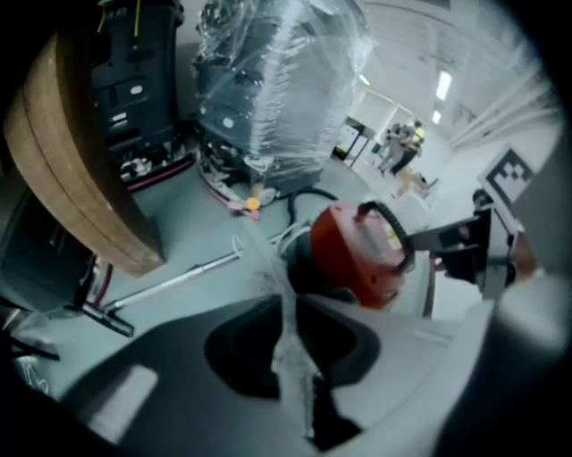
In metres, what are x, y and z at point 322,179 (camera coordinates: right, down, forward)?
(0.307, -0.428, 1.109)

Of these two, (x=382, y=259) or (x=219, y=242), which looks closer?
(x=382, y=259)

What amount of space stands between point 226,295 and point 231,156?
0.614 m

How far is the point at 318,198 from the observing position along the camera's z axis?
3.094 feet

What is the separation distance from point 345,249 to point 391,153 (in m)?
4.000

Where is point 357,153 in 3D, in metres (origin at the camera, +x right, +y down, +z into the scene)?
(1.096, -1.177, 1.805)

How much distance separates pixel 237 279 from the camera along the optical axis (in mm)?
483

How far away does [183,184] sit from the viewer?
0.660 m

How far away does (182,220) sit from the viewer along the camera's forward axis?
543 millimetres

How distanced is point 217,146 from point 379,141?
20.056 ft

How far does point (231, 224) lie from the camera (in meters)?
0.614

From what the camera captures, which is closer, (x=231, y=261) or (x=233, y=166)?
(x=231, y=261)

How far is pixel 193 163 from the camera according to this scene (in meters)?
0.766

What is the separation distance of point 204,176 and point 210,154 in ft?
0.457

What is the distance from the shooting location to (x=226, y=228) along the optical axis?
594mm

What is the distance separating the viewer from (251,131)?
0.405 m

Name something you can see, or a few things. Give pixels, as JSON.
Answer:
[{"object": "dust bag", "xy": [266, 268]}]

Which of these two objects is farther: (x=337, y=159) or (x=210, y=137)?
(x=337, y=159)
